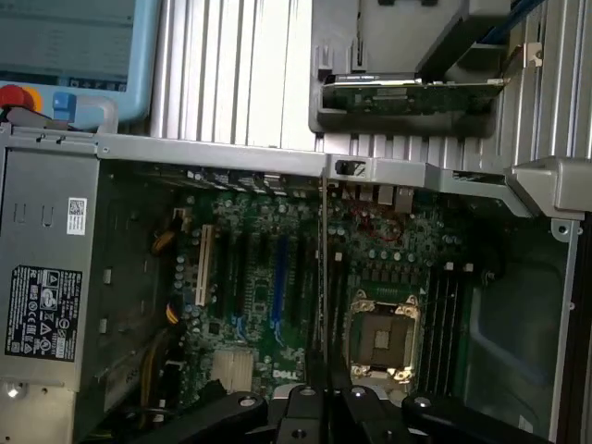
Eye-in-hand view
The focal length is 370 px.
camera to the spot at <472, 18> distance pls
26.9 cm
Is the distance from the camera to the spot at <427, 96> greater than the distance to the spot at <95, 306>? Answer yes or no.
yes
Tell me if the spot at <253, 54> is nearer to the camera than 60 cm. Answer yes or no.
yes
